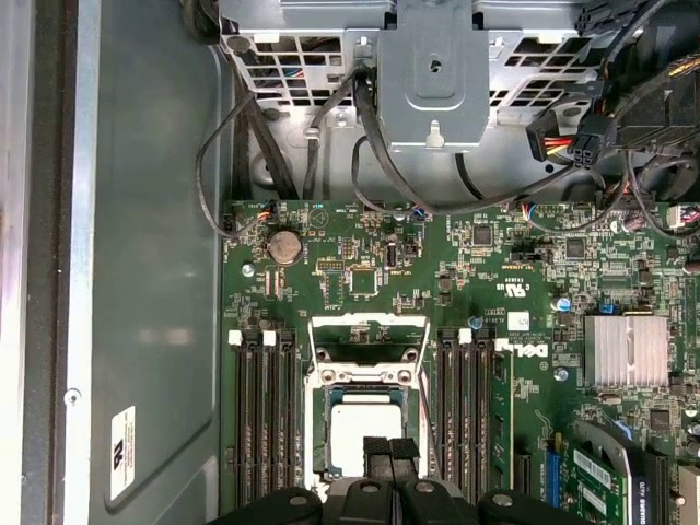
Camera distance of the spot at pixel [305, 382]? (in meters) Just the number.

0.265

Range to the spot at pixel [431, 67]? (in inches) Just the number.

7.5

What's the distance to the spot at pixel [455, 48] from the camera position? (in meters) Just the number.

0.191

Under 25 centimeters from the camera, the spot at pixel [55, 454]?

Yes.

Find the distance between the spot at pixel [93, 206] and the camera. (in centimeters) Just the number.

12.5

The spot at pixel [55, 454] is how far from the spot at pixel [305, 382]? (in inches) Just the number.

6.1

